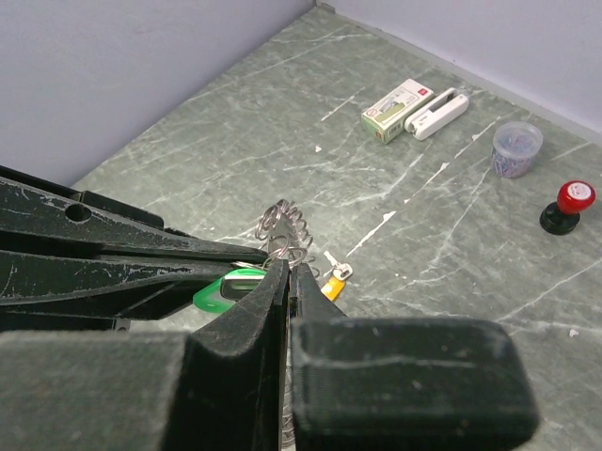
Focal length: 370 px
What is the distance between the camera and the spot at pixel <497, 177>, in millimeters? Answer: Roughly 537 mm.
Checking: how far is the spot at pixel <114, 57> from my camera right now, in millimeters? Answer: 663 mm or so.
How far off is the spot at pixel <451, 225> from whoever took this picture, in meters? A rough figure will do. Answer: It's 0.52 m away.
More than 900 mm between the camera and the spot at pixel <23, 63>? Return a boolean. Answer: false
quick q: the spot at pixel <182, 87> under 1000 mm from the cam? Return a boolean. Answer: true
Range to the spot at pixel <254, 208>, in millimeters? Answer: Maybe 608 mm.
